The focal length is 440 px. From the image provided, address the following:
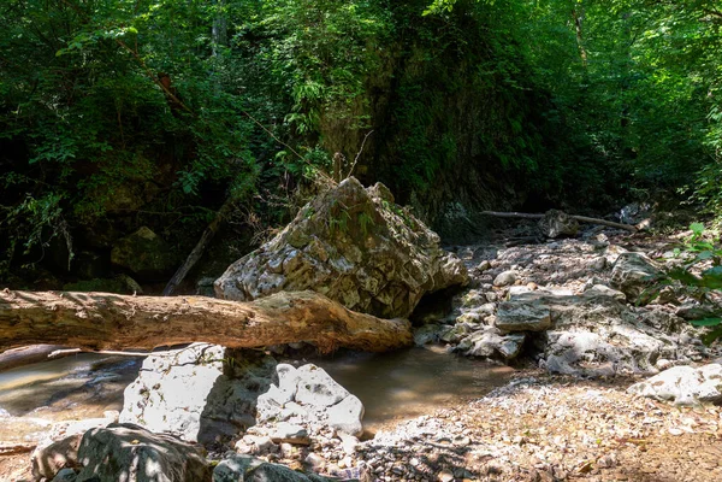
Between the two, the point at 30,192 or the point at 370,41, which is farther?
the point at 370,41

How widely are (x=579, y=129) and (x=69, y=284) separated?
49.4 feet

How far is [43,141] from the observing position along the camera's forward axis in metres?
6.64

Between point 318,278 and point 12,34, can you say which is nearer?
point 318,278

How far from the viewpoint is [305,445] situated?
324 cm

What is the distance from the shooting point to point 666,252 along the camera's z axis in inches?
304

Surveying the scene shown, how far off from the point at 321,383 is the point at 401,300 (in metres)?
2.44

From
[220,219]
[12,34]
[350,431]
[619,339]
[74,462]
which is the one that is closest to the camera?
[74,462]

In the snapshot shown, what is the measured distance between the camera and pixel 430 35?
10.8 m

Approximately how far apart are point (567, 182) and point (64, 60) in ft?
45.1

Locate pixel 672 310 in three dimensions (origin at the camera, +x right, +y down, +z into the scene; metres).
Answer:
(3.74, 0.83, 5.24)

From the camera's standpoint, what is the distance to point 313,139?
846 centimetres

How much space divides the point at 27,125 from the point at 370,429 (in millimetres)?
7050

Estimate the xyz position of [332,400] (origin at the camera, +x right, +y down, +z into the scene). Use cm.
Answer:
(-25, 139, 379)

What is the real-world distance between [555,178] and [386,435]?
12.4m

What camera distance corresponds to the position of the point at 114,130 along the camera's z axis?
24.0 ft

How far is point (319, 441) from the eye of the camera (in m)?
3.28

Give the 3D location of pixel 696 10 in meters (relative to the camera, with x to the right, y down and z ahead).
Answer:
(4.90, -3.37, 6.38)

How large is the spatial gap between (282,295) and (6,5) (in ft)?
20.9

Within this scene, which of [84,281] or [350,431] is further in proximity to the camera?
[84,281]

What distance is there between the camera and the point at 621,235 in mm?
10438

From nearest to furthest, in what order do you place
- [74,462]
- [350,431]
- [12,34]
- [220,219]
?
[74,462]
[350,431]
[12,34]
[220,219]

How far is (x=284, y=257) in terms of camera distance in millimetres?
5426
